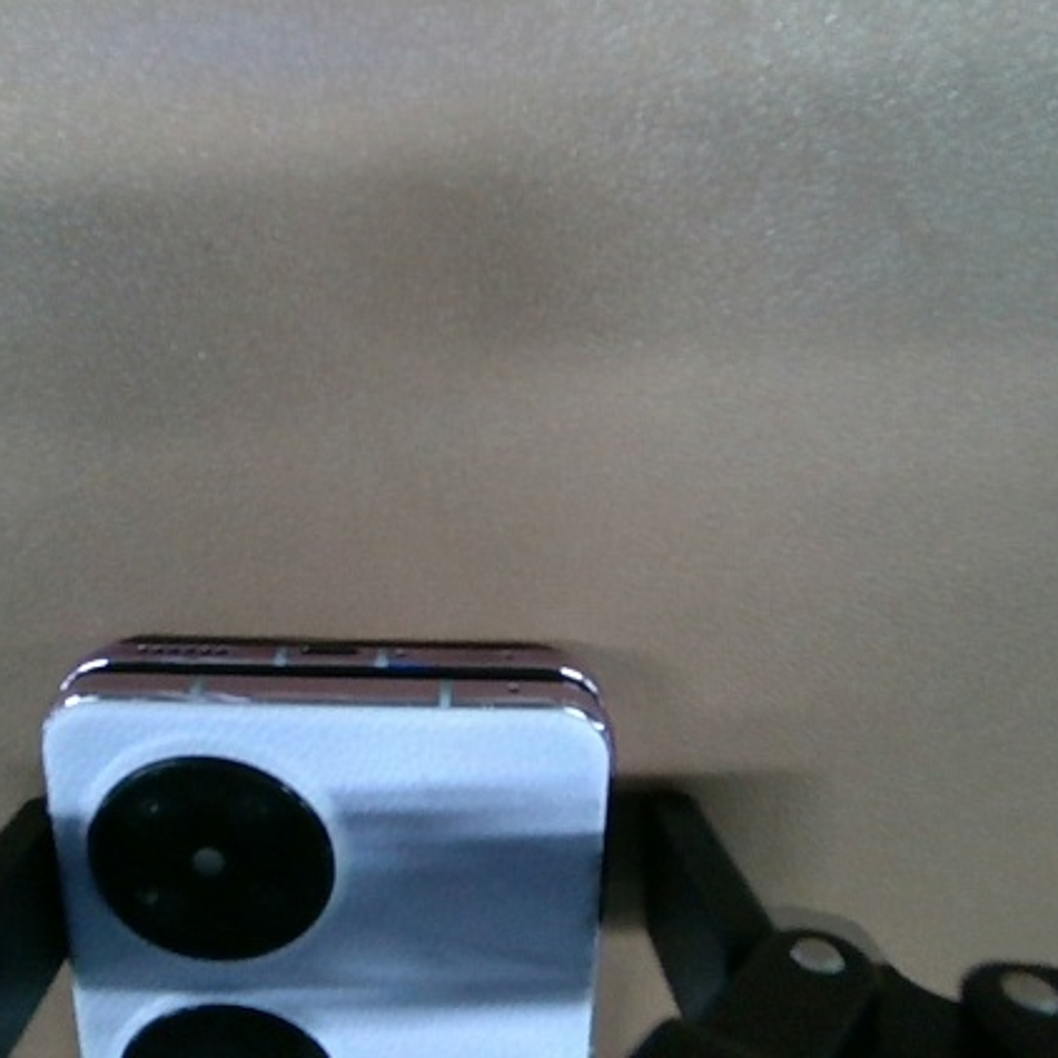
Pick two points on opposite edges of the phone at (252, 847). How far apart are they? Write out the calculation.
True span ≈ 6.8 cm
Edge pixels: (58, 847), (602, 847)
Apparent span = 602 − 58 = 544 px
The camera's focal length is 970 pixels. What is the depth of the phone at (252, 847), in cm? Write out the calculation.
Distance from the camera = focal length × true span ÷ apparent span = 970 × 6.8 ÷ 544 = 12.1 cm
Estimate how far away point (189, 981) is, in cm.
12.6
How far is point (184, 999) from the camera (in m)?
0.13
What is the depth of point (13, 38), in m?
0.11
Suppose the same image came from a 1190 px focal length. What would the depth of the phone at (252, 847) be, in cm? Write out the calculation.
Distance from the camera = focal length × true span ÷ apparent span = 1190 × 6.8 ÷ 544 = 14.9 cm
